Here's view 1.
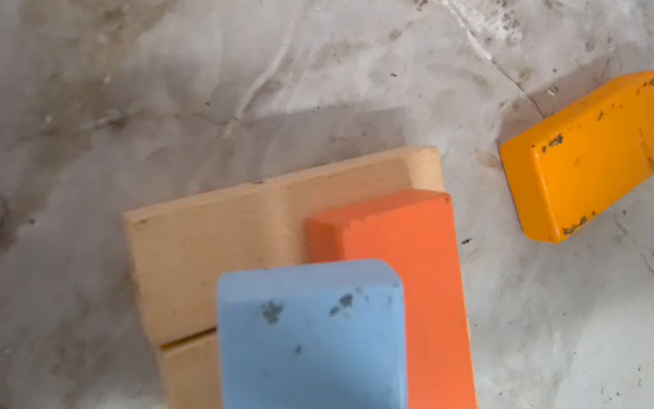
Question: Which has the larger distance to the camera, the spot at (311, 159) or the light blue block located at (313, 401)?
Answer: spot at (311, 159)

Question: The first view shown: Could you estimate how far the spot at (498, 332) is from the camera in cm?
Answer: 17.1

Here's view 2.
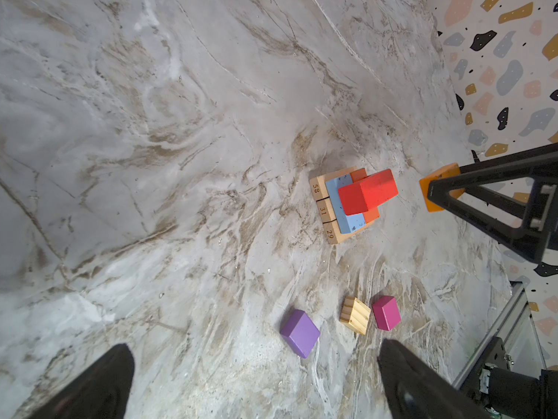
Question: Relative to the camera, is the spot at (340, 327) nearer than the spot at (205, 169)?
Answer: no

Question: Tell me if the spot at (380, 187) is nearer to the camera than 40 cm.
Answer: yes

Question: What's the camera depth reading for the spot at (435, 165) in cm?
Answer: 49.7

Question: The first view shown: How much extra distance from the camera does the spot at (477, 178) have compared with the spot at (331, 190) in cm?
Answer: 3.6

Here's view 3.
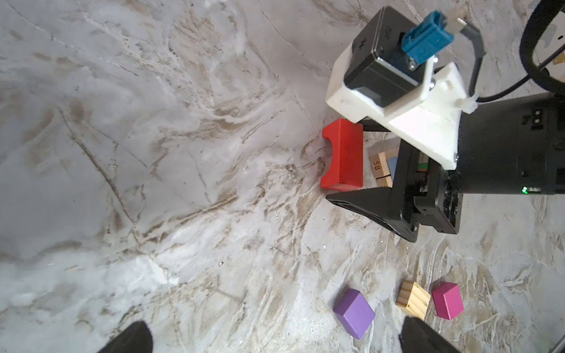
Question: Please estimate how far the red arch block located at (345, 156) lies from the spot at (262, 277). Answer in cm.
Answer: 13.0

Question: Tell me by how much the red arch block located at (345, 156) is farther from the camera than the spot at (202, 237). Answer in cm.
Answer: 4.0

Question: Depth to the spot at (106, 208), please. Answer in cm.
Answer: 18.3

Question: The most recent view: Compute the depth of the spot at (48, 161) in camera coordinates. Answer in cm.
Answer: 17.4

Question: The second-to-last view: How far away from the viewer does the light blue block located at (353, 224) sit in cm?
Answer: 29.4

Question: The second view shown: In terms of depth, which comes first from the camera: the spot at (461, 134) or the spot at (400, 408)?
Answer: spot at (400, 408)

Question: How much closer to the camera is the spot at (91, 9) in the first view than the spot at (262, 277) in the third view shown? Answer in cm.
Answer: 10.8

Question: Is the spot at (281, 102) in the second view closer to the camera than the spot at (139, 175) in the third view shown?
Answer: no

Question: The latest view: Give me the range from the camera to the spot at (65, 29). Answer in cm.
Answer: 19.2

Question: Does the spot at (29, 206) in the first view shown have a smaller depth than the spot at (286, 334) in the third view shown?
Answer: yes

